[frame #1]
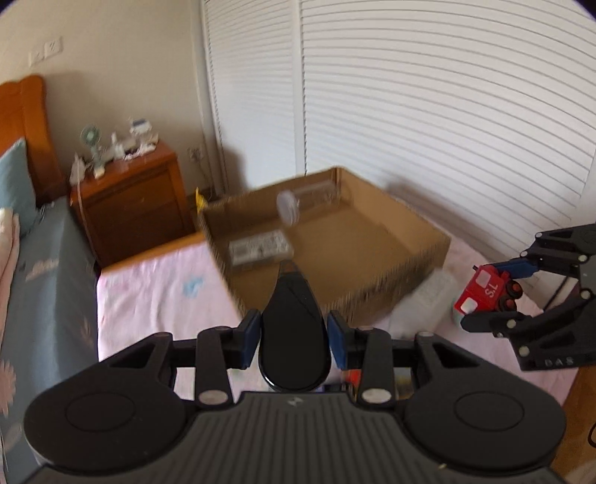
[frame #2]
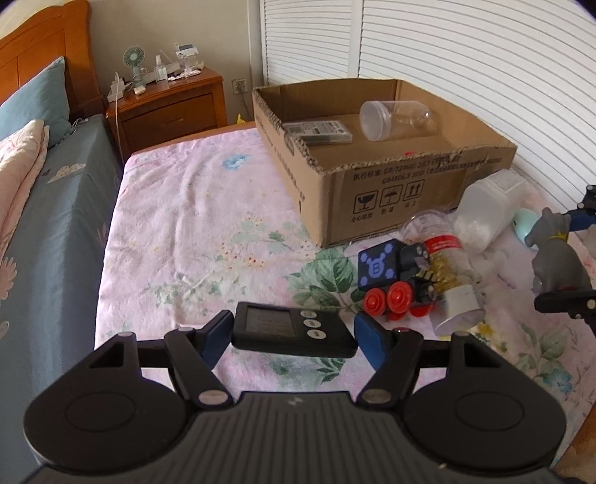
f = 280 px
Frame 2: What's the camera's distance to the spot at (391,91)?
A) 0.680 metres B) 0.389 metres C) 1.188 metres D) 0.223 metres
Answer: B)
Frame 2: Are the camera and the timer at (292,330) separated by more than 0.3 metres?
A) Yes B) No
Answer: B)
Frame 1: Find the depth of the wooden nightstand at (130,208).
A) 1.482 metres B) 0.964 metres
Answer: B)
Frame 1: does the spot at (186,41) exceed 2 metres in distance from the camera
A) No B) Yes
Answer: A)
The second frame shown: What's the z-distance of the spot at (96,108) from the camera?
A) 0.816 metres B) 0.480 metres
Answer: A)
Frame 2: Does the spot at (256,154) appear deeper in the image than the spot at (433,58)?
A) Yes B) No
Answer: B)
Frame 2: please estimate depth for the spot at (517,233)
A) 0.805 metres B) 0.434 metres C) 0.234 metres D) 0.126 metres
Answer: C)
